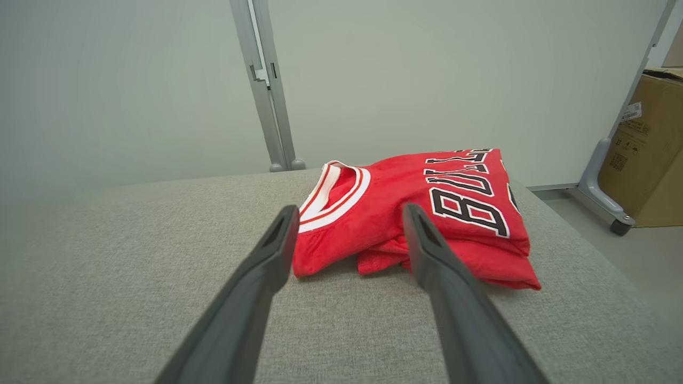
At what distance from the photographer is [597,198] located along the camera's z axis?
0.84m

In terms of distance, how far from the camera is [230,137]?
2.264ft

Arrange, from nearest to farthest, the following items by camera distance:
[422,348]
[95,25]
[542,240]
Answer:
1. [422,348]
2. [542,240]
3. [95,25]

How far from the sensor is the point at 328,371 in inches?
7.29

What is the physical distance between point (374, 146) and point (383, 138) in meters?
0.03

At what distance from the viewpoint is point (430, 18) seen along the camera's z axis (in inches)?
21.69

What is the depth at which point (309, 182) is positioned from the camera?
15.65 inches

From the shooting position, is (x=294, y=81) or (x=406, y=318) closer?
(x=406, y=318)

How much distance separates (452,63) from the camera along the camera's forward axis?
600mm

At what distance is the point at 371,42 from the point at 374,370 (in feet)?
1.99

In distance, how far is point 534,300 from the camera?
223 mm

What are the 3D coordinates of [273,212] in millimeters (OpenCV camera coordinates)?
(-87, 28, 336)

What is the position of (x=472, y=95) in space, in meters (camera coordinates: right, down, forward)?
(0.321, -0.233, 0.645)

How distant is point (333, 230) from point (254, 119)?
0.52m

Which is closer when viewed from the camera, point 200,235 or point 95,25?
point 200,235

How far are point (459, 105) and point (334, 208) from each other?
550 millimetres

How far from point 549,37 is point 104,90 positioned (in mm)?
1035

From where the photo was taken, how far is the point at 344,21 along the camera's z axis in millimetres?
562

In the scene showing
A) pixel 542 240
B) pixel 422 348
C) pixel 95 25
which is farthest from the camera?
pixel 95 25

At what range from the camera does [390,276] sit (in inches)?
9.69

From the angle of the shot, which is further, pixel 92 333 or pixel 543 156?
pixel 543 156

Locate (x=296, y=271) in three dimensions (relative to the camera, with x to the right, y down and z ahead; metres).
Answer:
(-0.040, 0.073, 0.233)

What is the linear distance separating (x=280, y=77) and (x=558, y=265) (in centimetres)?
61.7
